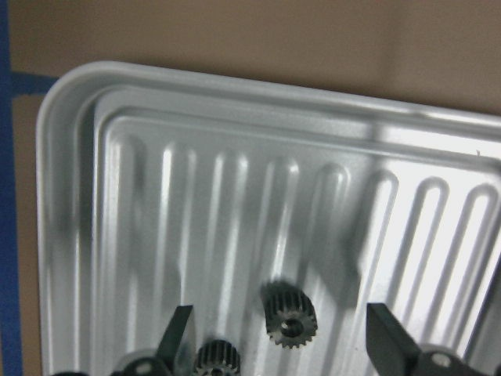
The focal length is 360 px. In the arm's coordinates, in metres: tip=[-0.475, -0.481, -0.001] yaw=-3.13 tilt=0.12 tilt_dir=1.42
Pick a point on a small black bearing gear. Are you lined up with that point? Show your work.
Small black bearing gear: pixel (290, 311)
Going straight down, the gripper lands at: (279, 321)
Gap right in the image ≈ 0.003 m
Gap up in the image ≈ 0.013 m
Image right, in the arm's axes = (cos(yaw), sin(yaw)) = (cos(-3.13), sin(-3.13)) = (-1.000, -0.012)
Image up, in the arm's axes = (-sin(yaw), cos(yaw)) = (0.012, -1.000)
Move = gap right × image right + gap up × image up = 0.003 × (-1.000, -0.012) + 0.013 × (0.012, -1.000) = (-0.003, -0.013) m
Goal = tip + move = (-0.475, -0.481) + (-0.003, -0.013) = (-0.478, -0.494) m
Distance to move = √((-0.003)² + (-0.013)²) = 0.013 m
Lined up (within 0.02 m)? 0.013 < 0.02, so yes
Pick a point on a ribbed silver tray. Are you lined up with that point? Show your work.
Ribbed silver tray: pixel (193, 188)
Going straight down, the gripper lands at: (279, 321)
Gap right in the image ≈ -0.034 m
Gap up in the image ≈ 0.061 m
Image right, in the arm's axes = (cos(yaw), sin(yaw)) = (cos(-3.13), sin(-3.13)) = (-1.000, -0.012)
Image up, in the arm's axes = (-sin(yaw), cos(yaw)) = (0.012, -1.000)
Move = gap right × image right + gap up × image up = -0.034 × (-1.000, -0.012) + 0.061 × (0.012, -1.000) = (0.035, -0.061) m
Goal = tip + move = (-0.475, -0.481) + (0.035, -0.061) = (-0.440, -0.542) m
Distance to move = √(0.035² + (-0.061)²) = 0.070 m
Lined up (within 0.02 m)? 0.070 ≥ 0.02, so no
